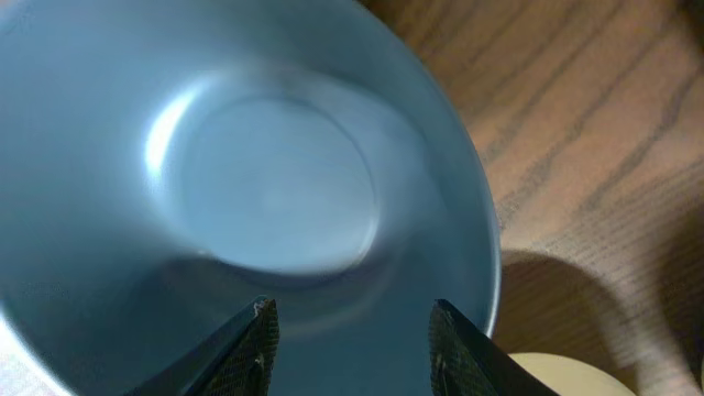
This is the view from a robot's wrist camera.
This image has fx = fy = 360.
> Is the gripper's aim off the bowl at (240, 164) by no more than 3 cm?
No.
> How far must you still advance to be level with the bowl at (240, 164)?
0.073 m.
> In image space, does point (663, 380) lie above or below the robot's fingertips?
Below.
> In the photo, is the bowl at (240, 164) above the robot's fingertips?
Yes.
